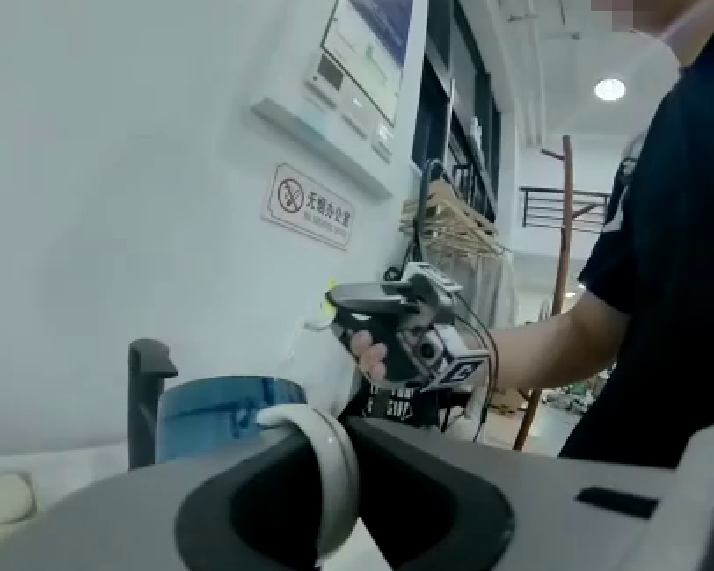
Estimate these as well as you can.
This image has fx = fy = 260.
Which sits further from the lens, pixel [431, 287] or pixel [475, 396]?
pixel [475, 396]

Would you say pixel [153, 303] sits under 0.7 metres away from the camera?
yes

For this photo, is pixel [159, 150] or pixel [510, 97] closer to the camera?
pixel [159, 150]

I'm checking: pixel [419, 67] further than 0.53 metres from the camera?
yes

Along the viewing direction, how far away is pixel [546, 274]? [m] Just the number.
4.065

